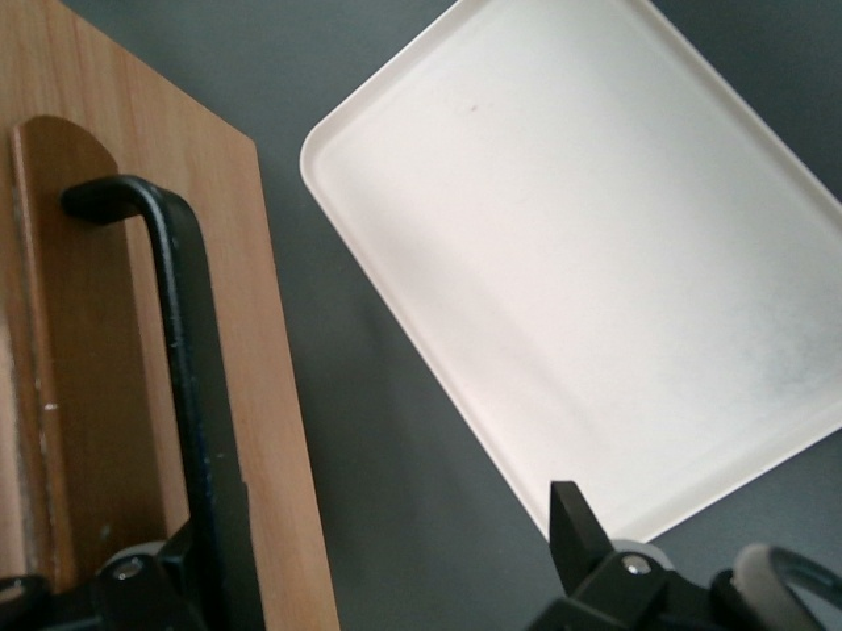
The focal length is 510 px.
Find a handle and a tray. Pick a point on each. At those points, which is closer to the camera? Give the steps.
Handle: at (217, 493), depth ≈ 12.0 cm
Tray: at (595, 242), depth ≈ 34.9 cm
Compare the depths: 12.0 < 34.9
Closer: handle
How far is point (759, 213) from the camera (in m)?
0.323
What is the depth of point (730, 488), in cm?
32.2
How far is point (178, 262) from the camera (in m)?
0.129
